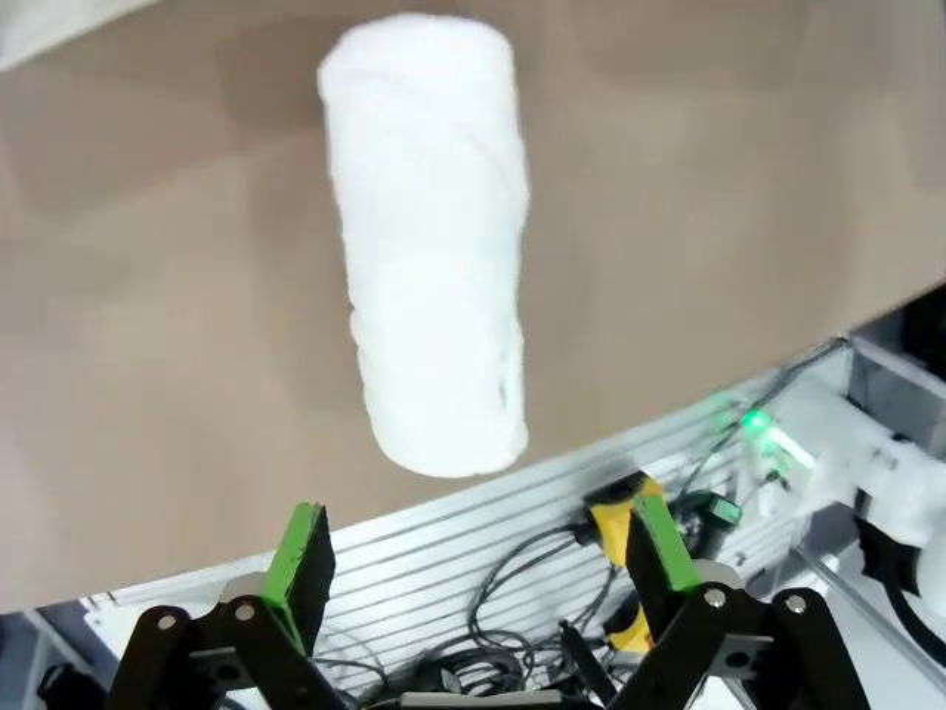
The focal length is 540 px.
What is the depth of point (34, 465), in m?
0.244
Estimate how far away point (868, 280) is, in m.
0.412
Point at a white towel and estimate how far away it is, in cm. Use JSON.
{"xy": [430, 244], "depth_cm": 20.6}
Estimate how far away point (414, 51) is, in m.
0.175
